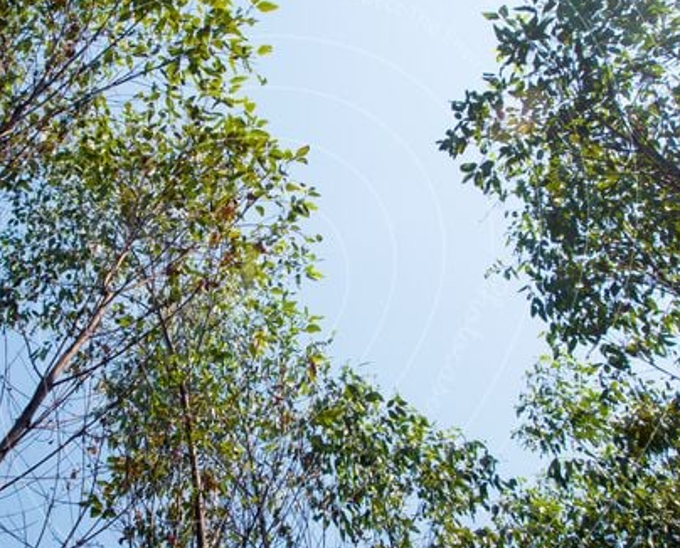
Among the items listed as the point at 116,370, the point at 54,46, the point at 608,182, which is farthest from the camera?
the point at 608,182

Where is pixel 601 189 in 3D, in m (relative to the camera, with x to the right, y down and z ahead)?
(1.27, -0.40, 3.61)

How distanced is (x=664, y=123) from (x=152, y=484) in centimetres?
294

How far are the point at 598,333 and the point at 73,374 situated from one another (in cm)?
258

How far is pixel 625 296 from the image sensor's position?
352 centimetres

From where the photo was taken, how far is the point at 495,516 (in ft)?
12.7

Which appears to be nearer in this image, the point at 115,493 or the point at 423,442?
the point at 115,493

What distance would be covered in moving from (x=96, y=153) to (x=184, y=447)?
5.35ft

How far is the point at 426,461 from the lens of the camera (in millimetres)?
3780

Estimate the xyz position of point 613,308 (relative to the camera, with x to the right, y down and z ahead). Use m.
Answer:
(1.32, 0.19, 3.54)

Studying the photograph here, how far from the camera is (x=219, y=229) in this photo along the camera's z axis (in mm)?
3104

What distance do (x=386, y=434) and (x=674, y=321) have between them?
147 cm

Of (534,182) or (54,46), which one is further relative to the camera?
(534,182)

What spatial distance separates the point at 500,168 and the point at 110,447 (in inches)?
106

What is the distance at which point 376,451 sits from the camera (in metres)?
3.54

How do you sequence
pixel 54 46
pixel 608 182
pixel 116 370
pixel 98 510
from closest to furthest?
pixel 98 510, pixel 116 370, pixel 54 46, pixel 608 182

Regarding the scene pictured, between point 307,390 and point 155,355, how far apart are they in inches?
36.1

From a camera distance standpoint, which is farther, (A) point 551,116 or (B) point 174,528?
(A) point 551,116

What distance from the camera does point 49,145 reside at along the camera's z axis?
3081 millimetres

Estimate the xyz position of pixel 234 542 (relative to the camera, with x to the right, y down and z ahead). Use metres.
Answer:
(-0.40, 1.01, 2.38)

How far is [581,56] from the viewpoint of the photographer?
3769 mm

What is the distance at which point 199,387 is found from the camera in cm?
286

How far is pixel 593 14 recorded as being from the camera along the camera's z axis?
12.4 ft
